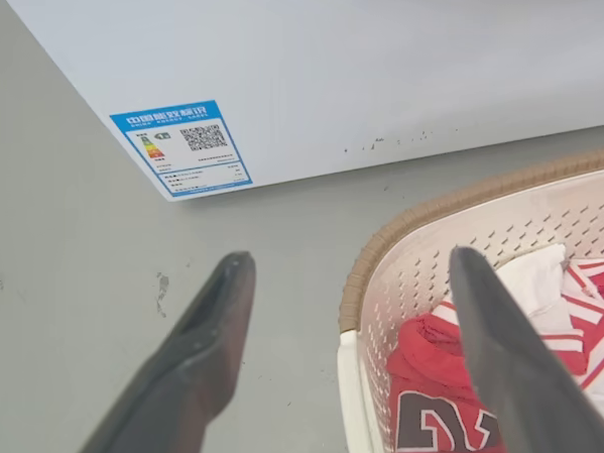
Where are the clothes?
The clothes are in the basket with the tan rim.

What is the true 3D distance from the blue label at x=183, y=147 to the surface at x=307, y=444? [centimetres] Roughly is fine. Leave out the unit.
25

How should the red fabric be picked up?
Pinch a loose fold and lift gently

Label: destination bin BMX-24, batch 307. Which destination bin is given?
The destination bin is BMX-24.

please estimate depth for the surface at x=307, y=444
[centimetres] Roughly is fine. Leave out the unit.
38

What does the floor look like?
Plain grey with some scuffs

